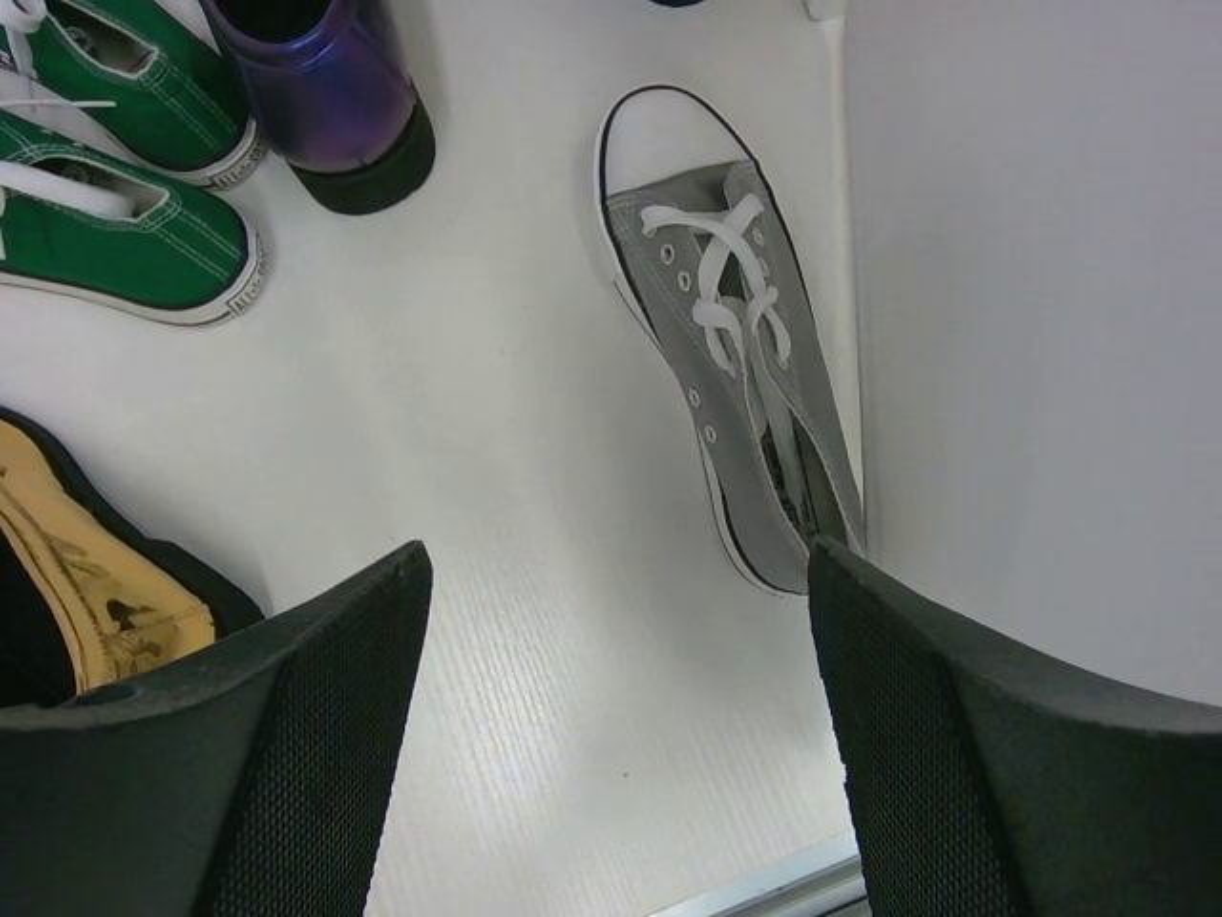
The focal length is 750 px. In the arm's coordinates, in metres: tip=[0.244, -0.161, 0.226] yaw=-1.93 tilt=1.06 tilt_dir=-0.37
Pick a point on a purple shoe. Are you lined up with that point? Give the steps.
Purple shoe: pixel (337, 106)
Where the gripper would land if lowered straight down: (615, 578)
Gap right in the image ≈ -0.116 m
Gap up in the image ≈ 0.196 m
Image right, in the arm's axes = (cos(yaw), sin(yaw)) = (cos(-1.93), sin(-1.93)) = (-0.352, -0.936)
Image up, in the arm's axes = (-sin(yaw), cos(yaw)) = (0.936, -0.352)
Move = gap right × image right + gap up × image up = -0.116 × (-0.352, -0.936) + 0.196 × (0.936, -0.352) = (0.224, 0.040) m
Target = tip + move = (0.244, -0.161) + (0.224, 0.040) = (0.468, -0.121) m
Length of the move = √(0.224² + 0.040²) = 0.228 m
Lined up (within 0.02 m)? 0.228 ≥ 0.02, so no
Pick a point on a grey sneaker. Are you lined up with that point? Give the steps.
Grey sneaker: pixel (707, 268)
Where the gripper would land if lowered straight down: (615, 578)
Gap right in the image ≈ 0.038 m
Gap up in the image ≈ 0.122 m
Image right, in the arm's axes = (cos(yaw), sin(yaw)) = (cos(-1.93), sin(-1.93)) = (-0.352, -0.936)
Image up, in the arm's axes = (-sin(yaw), cos(yaw)) = (0.936, -0.352)
Move = gap right × image right + gap up × image up = 0.038 × (-0.352, -0.936) + 0.122 × (0.936, -0.352) = (0.101, -0.079) m
Target = tip + move = (0.244, -0.161) + (0.101, -0.079) = (0.345, -0.240) m
Length of the move = √(0.101² + (-0.079)²) = 0.128 m
Lined up (within 0.02 m)? 0.128 ≥ 0.02, so no
